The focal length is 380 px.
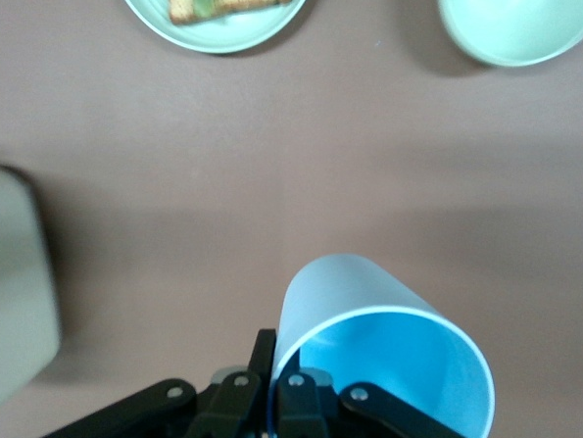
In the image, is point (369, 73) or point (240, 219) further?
point (240, 219)

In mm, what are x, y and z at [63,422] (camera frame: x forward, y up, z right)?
(519, -278, -311)

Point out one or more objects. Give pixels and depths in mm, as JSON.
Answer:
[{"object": "pale green bowl", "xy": [518, 23], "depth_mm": 338}, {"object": "brighter blue cup", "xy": [377, 365], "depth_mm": 191}, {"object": "green plate", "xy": [231, 37], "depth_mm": 368}]

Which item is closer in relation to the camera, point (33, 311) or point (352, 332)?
point (352, 332)

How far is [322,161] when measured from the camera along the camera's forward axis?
0.400 metres

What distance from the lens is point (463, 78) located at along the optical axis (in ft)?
1.205

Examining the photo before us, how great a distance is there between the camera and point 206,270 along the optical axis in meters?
0.444

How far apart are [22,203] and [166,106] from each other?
186 mm

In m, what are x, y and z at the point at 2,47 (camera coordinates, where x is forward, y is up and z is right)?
(0.397, 0.176, -0.296)

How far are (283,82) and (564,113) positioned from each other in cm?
28.2

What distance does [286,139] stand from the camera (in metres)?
0.397

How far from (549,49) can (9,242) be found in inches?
21.22

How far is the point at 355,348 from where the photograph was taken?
20.5cm

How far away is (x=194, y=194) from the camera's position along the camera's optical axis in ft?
1.381

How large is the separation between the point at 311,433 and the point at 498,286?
1.326 ft

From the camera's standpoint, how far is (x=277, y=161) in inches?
15.90

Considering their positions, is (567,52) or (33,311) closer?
(567,52)

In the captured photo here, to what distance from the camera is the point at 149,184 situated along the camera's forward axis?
0.422 m
